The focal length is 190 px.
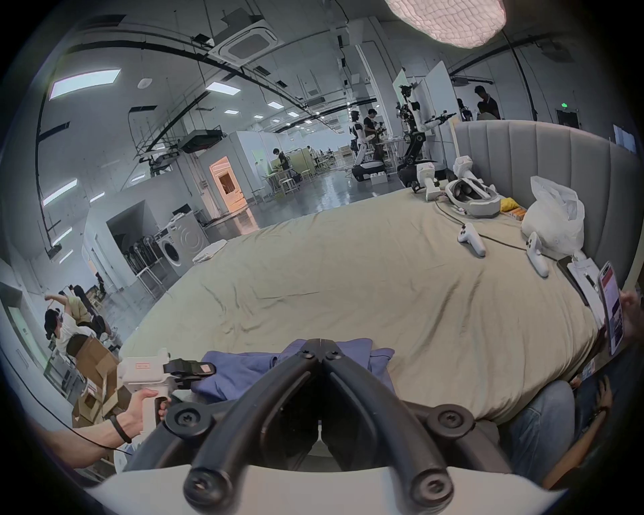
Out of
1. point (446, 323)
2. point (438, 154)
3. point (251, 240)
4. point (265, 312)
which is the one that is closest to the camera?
point (446, 323)

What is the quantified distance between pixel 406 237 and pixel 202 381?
711 millimetres

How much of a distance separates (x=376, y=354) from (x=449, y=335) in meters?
0.145

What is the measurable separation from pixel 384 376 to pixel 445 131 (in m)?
3.563

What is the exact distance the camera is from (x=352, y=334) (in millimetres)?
376

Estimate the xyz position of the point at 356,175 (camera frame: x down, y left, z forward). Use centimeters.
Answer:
(-180.2, -74.1, 386.2)

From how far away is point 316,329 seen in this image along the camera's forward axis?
417 mm

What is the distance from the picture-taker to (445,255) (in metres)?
0.467

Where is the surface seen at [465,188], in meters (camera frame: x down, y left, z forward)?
(-0.323, -0.661, 0.684)

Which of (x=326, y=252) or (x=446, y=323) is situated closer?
(x=446, y=323)

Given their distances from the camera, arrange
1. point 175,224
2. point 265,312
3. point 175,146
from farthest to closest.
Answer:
1. point 175,146
2. point 175,224
3. point 265,312

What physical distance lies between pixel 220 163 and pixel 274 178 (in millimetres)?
2509

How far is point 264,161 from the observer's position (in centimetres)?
657.8

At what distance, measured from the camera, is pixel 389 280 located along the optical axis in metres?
0.473

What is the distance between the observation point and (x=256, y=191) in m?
6.611

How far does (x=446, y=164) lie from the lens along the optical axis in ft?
8.979

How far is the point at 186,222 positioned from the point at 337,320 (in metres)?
2.911

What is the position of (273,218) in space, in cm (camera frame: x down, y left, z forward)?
(-82.0, 102.8, 385.2)

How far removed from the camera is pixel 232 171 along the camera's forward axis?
6.367 metres

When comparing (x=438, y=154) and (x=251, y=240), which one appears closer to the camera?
(x=251, y=240)

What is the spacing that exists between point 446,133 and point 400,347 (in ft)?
11.325

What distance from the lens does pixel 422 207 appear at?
2.527ft

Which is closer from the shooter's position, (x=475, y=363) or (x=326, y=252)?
(x=475, y=363)
